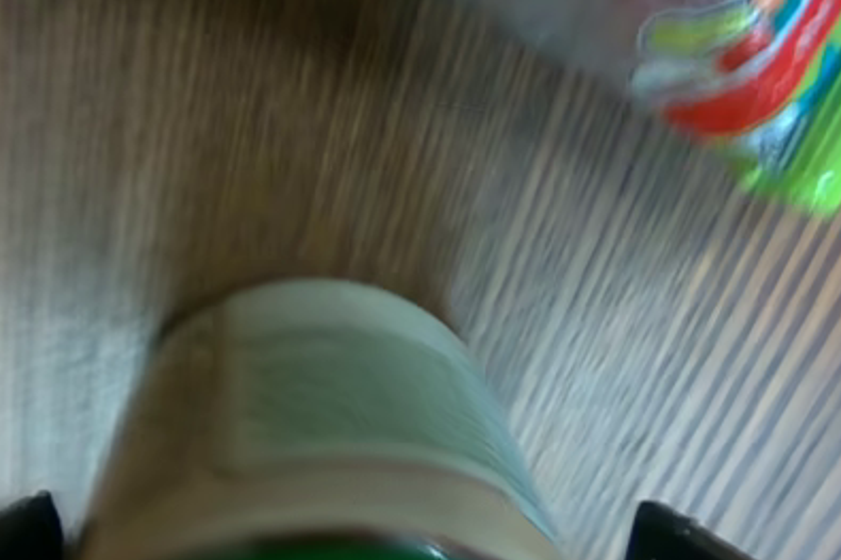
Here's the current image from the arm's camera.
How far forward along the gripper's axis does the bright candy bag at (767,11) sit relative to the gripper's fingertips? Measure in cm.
1.1 cm in the pointing direction.
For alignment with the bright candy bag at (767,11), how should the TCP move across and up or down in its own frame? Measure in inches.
Move the gripper 1.9 in right and 2.6 in up.
